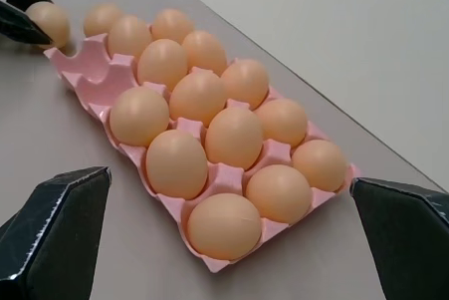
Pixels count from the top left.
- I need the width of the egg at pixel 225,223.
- Around 41 mm
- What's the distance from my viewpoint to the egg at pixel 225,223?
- Around 220 mm
